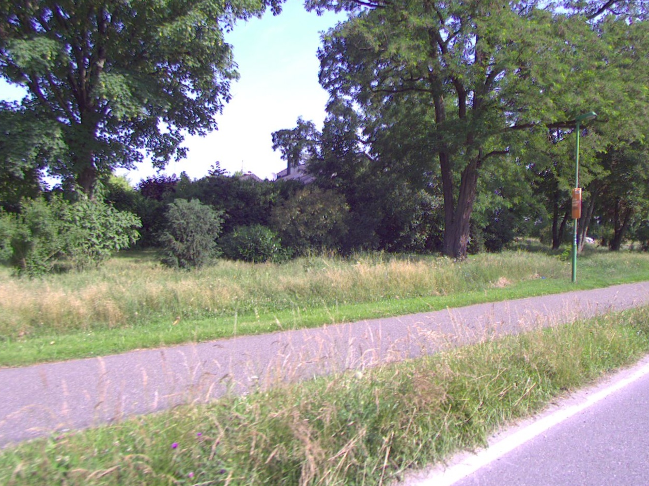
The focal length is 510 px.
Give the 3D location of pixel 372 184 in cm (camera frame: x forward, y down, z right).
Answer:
(2697, -294, 252)

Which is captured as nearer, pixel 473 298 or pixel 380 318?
pixel 380 318

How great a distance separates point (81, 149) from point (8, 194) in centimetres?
525

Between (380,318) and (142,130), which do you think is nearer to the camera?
(380,318)

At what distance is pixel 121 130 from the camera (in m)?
20.9

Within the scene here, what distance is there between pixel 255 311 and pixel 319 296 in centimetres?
170

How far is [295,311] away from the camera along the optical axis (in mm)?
8970

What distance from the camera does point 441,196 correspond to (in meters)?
28.0

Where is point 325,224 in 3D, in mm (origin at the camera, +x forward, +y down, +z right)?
(19744, -709, 49)

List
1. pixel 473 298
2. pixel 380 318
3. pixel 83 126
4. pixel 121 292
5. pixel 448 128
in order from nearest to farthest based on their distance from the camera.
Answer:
pixel 121 292 → pixel 380 318 → pixel 473 298 → pixel 83 126 → pixel 448 128

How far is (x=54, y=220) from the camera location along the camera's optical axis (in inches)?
481

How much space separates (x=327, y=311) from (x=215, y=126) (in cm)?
1220

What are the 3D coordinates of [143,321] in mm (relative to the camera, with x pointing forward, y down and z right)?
(7691, 1138, -2720)

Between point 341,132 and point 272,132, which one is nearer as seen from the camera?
point 341,132

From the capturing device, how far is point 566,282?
1474 centimetres

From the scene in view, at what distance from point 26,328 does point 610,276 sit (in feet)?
57.4

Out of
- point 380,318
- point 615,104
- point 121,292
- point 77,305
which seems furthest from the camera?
point 615,104

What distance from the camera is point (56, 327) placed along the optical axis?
22.9 feet

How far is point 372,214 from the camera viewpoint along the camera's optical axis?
25835mm

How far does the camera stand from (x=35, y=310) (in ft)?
23.6

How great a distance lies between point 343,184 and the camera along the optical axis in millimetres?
29181

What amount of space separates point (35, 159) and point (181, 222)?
4.92 m

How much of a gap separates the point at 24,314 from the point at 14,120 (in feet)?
34.0
